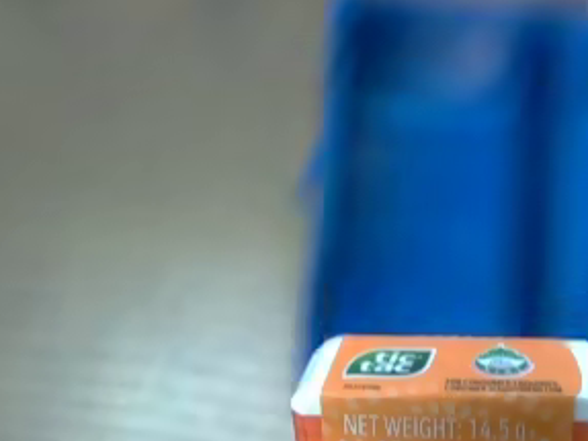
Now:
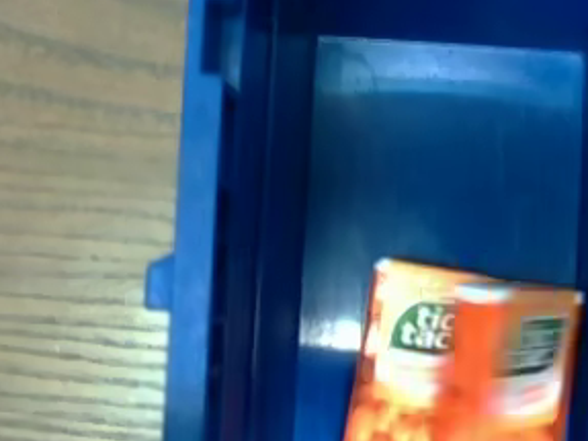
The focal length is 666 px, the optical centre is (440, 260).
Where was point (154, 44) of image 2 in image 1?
[267, 59]
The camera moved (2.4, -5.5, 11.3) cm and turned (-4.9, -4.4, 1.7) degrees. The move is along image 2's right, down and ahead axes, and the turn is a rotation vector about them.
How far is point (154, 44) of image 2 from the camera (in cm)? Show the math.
In image 1: (267, 59)
Lens distortion: small
With the camera's turn undone = (267, 59) rotated by (4.9, 4.4, -1.7) degrees = (310, 4)
Shift in x = 310 - 154 = 156 px
Pixels from centre = 310 - 440 = -130 px
Depth = (focal length · move right - pixels from centre · move ahead) / shift = (666 · 2.4 - (-130) · 11.3) / 156 = (1598.4 - (-1469)) / 156 = 3067.4 / 156 = 19.7 cm
